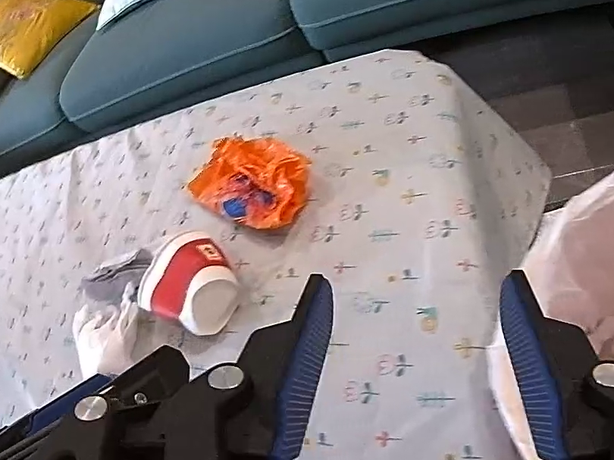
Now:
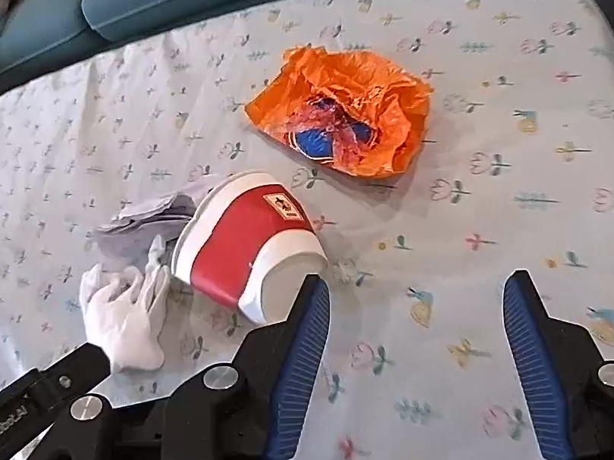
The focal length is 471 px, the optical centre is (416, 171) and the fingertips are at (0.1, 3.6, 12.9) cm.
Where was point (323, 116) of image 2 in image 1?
[241, 188]
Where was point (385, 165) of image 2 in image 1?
[275, 218]
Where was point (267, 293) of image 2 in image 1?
[197, 310]
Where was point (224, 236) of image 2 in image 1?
[171, 275]
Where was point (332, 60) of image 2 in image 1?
[247, 145]
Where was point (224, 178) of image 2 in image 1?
[172, 236]
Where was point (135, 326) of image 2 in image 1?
[113, 346]
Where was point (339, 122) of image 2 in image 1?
[252, 191]
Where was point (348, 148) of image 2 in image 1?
[257, 210]
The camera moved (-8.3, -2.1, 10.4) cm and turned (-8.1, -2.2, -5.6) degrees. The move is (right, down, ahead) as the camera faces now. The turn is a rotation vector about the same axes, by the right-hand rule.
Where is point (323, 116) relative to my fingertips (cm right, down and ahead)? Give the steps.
Same point in image 1: (241, 188)
Lens distortion: too large to triangulate
Estimated depth ≈ 33.1 cm
Right of the camera = (x - centre x) × depth / focal length = (323 - 416) × 33.1 / 471 = -6.5 cm
Down from the camera = (y - centre y) × depth / focal length = (116 - 171) × 33.1 / 471 = -3.9 cm
Offset = (right, down, depth) - fingertips = (-6.5, -3.9, 33.1) - (0.1, 3.6, 12.9) = (-6.6, -7.5, 20.2) cm
Between the fingers? no
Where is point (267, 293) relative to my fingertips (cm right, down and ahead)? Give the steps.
Same point in image 1: (197, 310)
Lens distortion: too large to triangulate
Estimated depth ≈ 22.8 cm
Right of the camera ≈ -7.6 cm
Down from the camera ≈ 6.3 cm
Offset = (right, down, depth) - fingertips = (-7.6, 6.3, 22.8) - (0.1, 3.6, 12.9) = (-7.7, 2.7, 9.9) cm
Between the fingers? no
